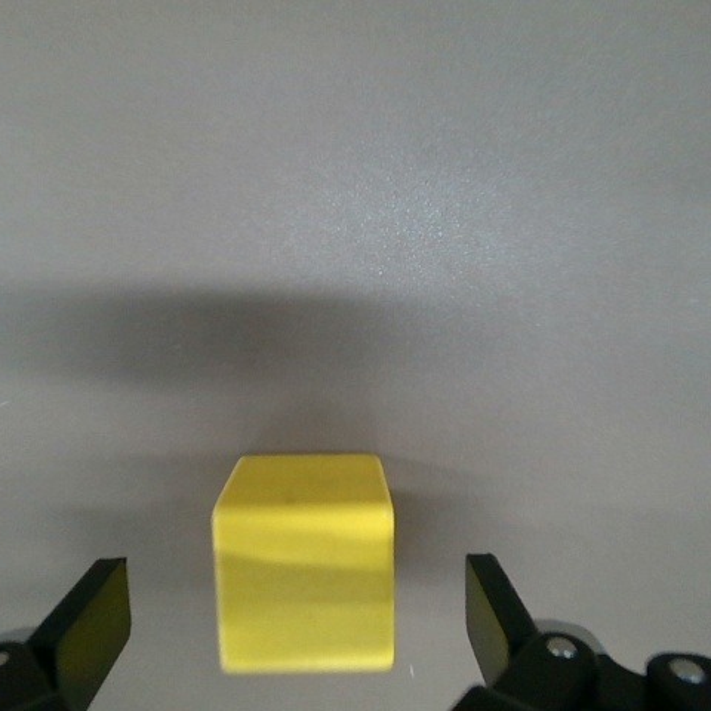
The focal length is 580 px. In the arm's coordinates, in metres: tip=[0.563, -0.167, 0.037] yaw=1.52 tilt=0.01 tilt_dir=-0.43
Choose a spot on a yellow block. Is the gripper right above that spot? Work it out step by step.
Yellow block: at (304, 563)
Going straight down, the gripper lands at: (297, 566)
Offset right in the image ≈ 0.003 m
Offset up in the image ≈ 0.005 m
Image right, in the arm's axes = (cos(yaw), sin(yaw)) = (cos(1.52), sin(1.52)) = (0.051, 0.999)
Image up, in the arm's axes = (-sin(yaw), cos(yaw)) = (-0.999, 0.051)
Move = offset right × image right + offset up × image up = 0.003 × (0.051, 0.999) + 0.005 × (-0.999, 0.051) = (-0.005, 0.003) m
Target = tip + move = (0.563, -0.167) + (-0.005, 0.003) = (0.558, -0.164) m
Distance to move = √((-0.005)² + 0.003²) = 0.006 m
Lined up (within 0.02 m)? 0.006 < 0.02, so yes
